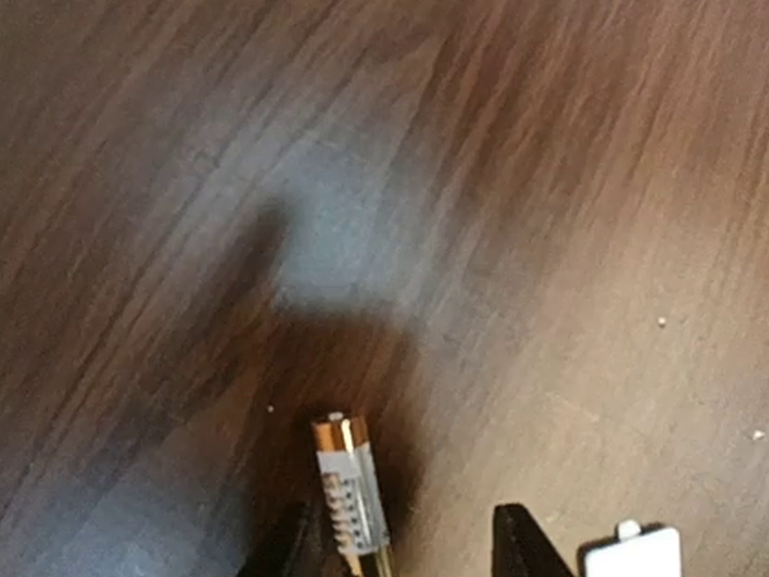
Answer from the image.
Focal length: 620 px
Along the gripper's pointing direction, the battery at pixel [341, 435] lies ahead of the fingertips by 0.020 meters.
For alignment with the battery at pixel [341, 435], the direction of travel is left.
According to the wrist camera, the battery at pixel [341, 435] sits relative to the claw's center line at 0.003 meters up.
